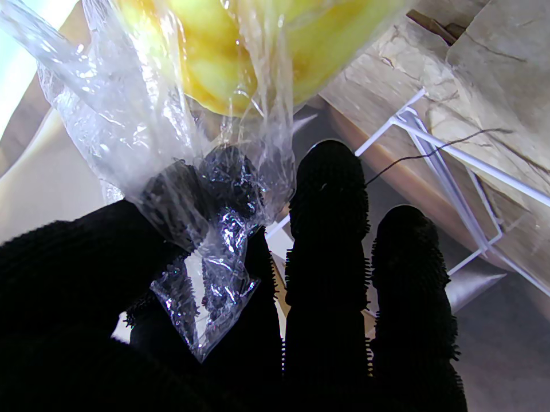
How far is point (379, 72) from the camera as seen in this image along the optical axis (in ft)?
0.882

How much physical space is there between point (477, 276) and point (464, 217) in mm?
187

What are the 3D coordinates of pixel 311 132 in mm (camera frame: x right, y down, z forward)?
(65, -134, 584)

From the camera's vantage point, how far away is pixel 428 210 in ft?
1.601

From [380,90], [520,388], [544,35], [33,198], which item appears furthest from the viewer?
[33,198]

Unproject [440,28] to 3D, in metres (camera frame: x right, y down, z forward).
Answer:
(0.081, -0.087, 0.162)

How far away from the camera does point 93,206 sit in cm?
75.2

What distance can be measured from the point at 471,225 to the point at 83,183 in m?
0.839

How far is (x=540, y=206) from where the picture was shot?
0.615 feet

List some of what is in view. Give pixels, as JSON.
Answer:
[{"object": "crumpled film", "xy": [208, 241]}]

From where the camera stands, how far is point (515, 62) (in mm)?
136

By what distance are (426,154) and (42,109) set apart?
1102 mm

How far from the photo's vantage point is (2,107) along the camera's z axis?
38.99 inches

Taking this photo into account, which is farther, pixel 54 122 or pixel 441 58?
pixel 54 122

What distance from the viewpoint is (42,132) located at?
3.002ft

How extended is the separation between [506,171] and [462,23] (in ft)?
0.318

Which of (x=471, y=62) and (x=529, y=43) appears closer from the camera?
(x=529, y=43)

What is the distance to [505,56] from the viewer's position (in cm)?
13.8
